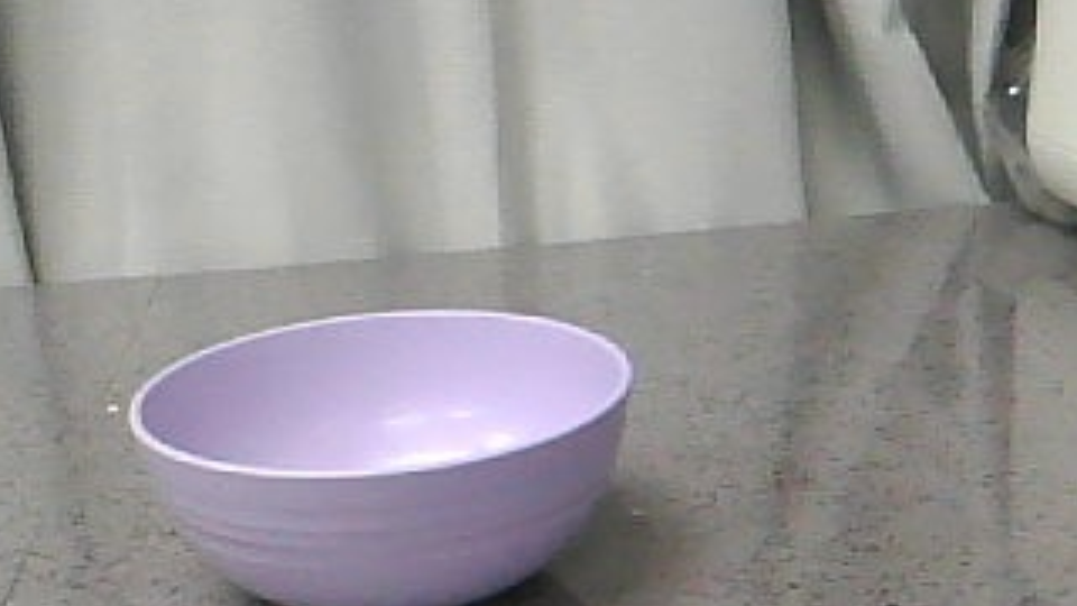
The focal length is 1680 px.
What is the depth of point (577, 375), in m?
0.47
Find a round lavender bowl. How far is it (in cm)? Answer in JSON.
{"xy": [344, 439], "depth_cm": 50.2}
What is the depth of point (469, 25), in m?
0.80
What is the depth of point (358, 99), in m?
0.81
